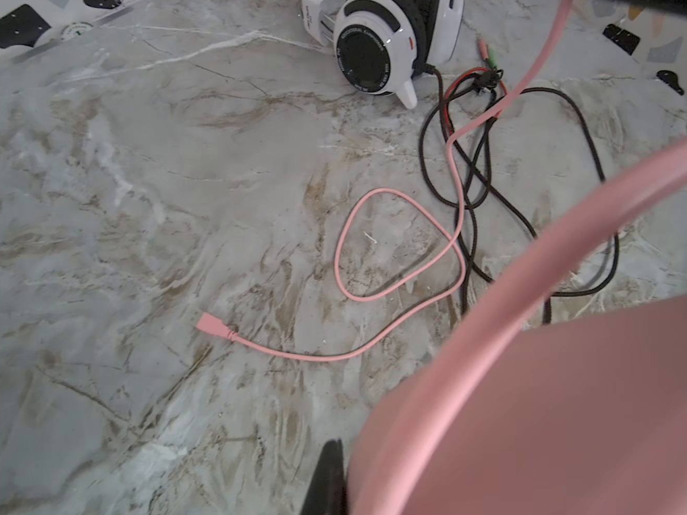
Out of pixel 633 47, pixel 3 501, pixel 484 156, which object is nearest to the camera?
pixel 3 501

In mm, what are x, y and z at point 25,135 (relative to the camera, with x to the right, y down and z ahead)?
(-321, -116, 375)

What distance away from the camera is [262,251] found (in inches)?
13.84

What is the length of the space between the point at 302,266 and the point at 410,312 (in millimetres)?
114

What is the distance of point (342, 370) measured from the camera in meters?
0.318

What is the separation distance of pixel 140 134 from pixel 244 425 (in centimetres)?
30.0

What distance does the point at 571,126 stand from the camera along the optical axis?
0.440 m

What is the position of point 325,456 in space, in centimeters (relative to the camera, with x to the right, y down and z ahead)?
(-0.4, 4.5, 8.3)

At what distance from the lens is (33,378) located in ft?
0.980

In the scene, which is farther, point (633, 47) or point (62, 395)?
point (633, 47)

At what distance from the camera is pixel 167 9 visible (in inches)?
17.75

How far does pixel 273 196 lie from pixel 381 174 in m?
0.121

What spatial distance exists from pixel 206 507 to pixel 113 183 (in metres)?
0.293

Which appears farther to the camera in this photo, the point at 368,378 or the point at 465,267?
the point at 465,267

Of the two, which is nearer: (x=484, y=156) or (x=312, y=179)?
(x=312, y=179)

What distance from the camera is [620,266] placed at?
378mm

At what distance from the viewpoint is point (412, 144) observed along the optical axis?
0.411 m

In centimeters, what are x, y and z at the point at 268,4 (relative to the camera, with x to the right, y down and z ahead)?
(-9.7, -30.9, 47.0)

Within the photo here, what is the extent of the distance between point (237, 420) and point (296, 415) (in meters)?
0.048

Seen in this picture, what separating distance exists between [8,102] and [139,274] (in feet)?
0.774

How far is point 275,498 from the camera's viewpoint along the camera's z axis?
0.281 meters

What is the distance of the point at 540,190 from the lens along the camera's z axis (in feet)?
1.321

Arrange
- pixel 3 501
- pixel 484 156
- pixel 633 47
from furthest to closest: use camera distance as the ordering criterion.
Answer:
pixel 633 47, pixel 484 156, pixel 3 501
